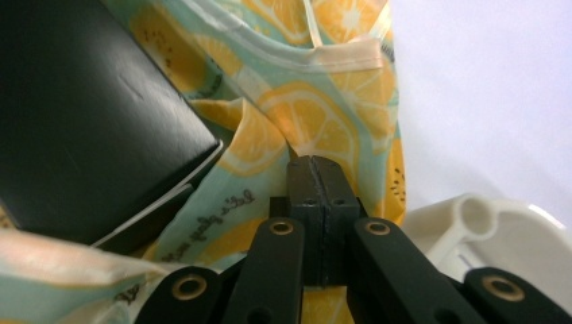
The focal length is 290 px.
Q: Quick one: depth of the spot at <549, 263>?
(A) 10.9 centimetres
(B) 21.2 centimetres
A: (A)
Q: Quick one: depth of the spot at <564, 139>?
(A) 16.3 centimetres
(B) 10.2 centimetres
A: (A)
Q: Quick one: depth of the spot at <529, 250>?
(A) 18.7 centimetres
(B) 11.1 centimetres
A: (B)
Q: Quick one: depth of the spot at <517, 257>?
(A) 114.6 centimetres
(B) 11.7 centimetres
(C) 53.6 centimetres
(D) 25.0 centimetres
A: (B)
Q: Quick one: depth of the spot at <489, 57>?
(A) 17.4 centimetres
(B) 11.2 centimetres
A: (A)
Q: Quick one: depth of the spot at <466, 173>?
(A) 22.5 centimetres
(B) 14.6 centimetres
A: (B)
